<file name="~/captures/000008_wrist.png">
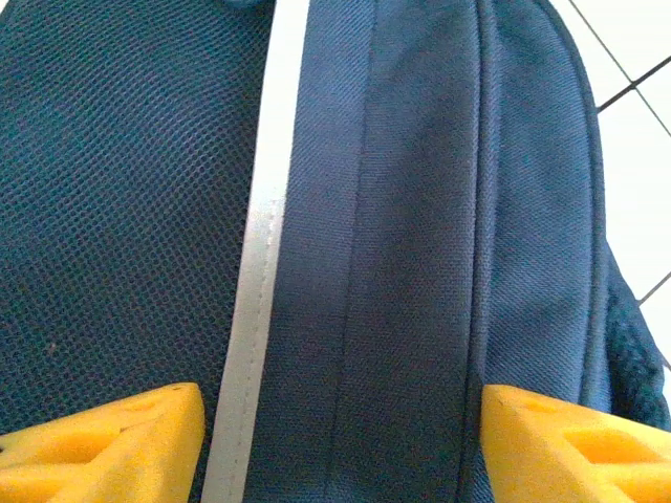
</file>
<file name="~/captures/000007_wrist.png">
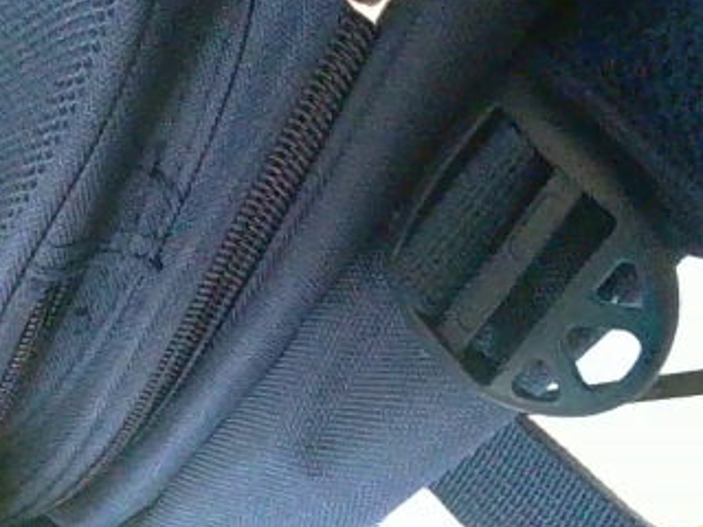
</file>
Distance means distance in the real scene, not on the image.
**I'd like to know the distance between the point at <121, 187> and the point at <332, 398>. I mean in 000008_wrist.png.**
7.6 centimeters.

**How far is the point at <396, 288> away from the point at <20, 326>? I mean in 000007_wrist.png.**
6.1 centimeters.

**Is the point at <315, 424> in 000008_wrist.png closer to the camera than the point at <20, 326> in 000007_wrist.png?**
Yes.

